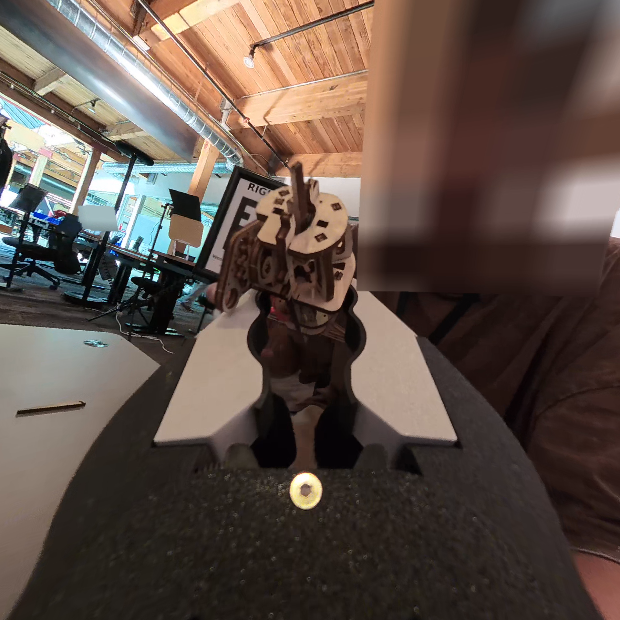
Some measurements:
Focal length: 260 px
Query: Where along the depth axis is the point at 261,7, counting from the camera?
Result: 2518mm
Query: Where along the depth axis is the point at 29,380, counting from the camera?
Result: 299mm
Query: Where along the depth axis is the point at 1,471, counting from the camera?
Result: 186mm
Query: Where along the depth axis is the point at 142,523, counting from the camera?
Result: 45mm
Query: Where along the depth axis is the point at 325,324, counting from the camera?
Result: 129mm
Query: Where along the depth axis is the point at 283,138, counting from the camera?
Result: 4399mm
